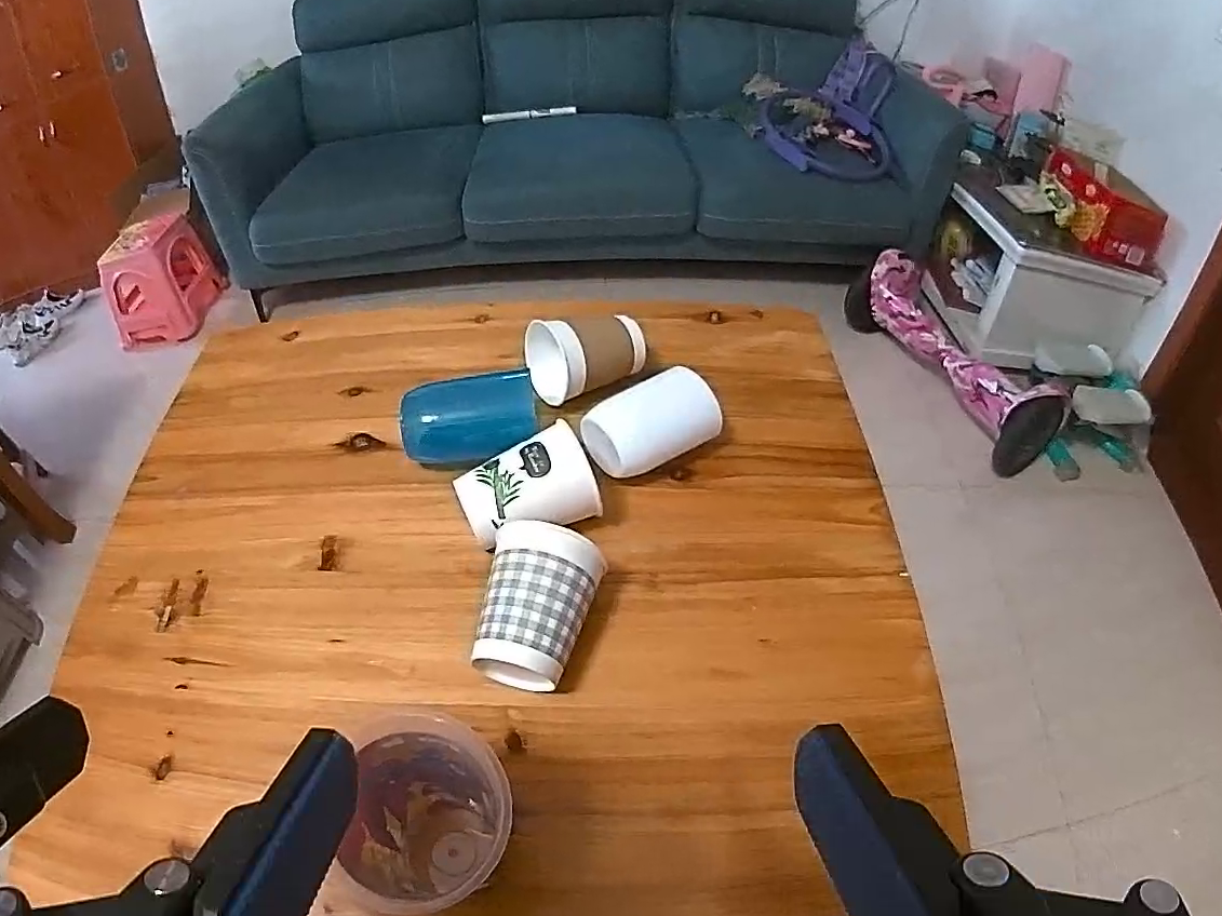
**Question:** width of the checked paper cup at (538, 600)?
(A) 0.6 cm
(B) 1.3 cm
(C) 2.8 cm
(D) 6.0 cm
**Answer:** D

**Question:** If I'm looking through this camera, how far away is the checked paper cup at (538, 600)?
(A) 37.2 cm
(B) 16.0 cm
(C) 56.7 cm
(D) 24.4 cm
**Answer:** A

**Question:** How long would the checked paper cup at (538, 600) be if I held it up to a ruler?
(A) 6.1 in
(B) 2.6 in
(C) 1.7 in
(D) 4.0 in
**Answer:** D

